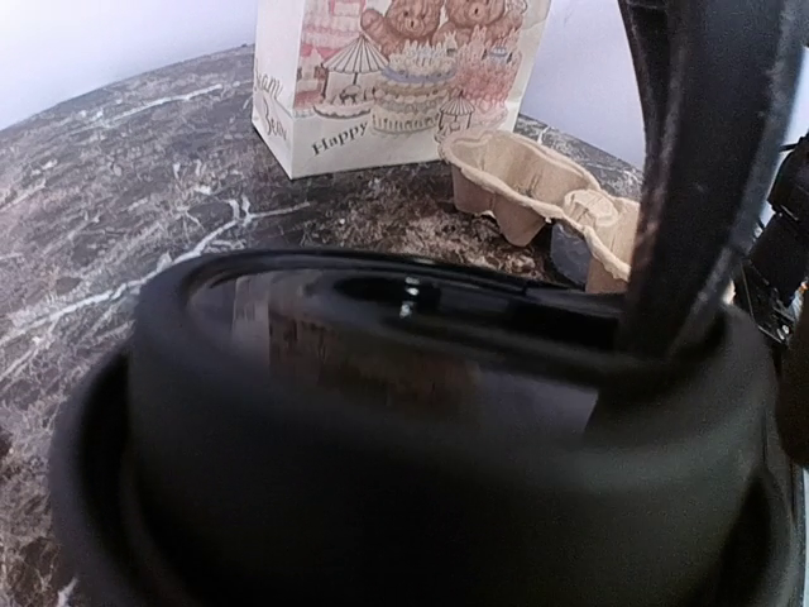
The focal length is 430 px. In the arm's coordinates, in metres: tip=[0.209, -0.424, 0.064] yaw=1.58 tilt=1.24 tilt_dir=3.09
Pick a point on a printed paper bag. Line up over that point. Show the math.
Printed paper bag: pixel (367, 81)
Spot straight below the gripper: (375, 575)
Error right in the picture ≈ -0.025 m
Error up in the picture ≈ 0.263 m
Picture right, in the arm's axes = (cos(yaw), sin(yaw)) = (cos(1.58), sin(1.58)) = (-0.009, 1.000)
Picture up, in the arm's axes = (-sin(yaw), cos(yaw)) = (-1.000, -0.009)
Move = error right × picture right + error up × picture up = -0.025 × (-0.009, 1.000) + 0.263 × (-1.000, -0.009) = (-0.263, -0.027) m
Goal = tip + move = (0.209, -0.424) + (-0.263, -0.027) = (-0.054, -0.451) m
Distance to move = √((-0.263)² + (-0.027)²) = 0.264 m
Lined up before moving (within 0.02 m)? 0.264 ≥ 0.02, so no
